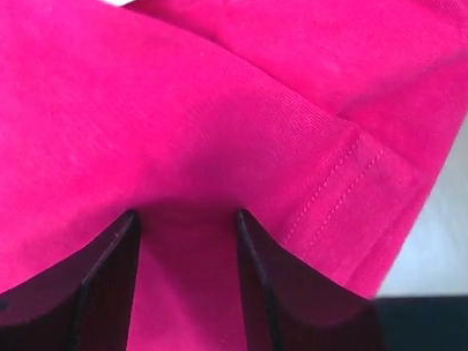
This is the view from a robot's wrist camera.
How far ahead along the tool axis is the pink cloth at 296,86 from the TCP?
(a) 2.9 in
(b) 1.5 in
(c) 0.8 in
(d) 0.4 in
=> (c) 0.8 in
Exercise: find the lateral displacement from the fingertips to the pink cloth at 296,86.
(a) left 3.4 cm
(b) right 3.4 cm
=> (b) right 3.4 cm
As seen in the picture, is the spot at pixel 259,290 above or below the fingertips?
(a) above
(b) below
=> (b) below
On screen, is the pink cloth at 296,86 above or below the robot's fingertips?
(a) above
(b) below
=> (a) above
